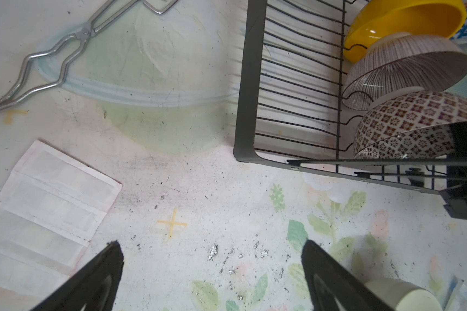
Horizontal move in the image needed to bring the patterned bowl near [415, 60] to the paper near [22, 249]: left.
The gripper lines up with the yellow bowl near [387, 20] by moving to the right.
The way the paper near [22, 249] must go, vertically in the frame, to land at the yellow bowl near [387, 20] is up.
